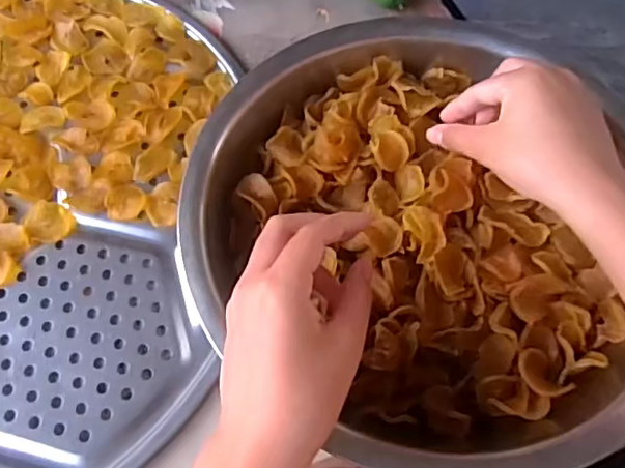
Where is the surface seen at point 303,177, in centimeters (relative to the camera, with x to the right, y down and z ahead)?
(-0.8, -4.0, 41.6)

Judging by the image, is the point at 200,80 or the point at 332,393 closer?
the point at 332,393

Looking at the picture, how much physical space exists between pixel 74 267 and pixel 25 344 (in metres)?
0.064

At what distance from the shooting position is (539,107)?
13.50 inches

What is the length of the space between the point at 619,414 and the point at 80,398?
1.062 ft

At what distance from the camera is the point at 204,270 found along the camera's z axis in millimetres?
359

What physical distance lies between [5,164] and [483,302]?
384mm

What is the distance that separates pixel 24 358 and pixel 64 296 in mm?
50

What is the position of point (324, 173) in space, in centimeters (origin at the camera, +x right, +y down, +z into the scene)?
(0.8, -4.3, 41.7)

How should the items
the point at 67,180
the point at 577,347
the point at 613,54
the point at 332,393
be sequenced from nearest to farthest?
the point at 332,393 → the point at 577,347 → the point at 67,180 → the point at 613,54

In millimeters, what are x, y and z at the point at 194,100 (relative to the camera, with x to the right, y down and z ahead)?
(-104, -117, 506)

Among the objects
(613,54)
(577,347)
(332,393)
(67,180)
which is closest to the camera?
(332,393)

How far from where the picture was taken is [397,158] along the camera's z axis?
416mm

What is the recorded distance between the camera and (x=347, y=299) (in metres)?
0.310

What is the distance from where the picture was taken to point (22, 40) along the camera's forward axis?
1.729 feet

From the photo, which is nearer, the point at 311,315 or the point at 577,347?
the point at 311,315

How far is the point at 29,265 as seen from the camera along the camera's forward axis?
0.446m

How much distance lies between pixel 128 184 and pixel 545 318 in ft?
1.038

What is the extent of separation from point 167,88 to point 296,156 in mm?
167

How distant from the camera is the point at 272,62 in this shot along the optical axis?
0.417 m

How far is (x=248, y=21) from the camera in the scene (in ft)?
1.828

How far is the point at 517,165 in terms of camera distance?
35.0cm
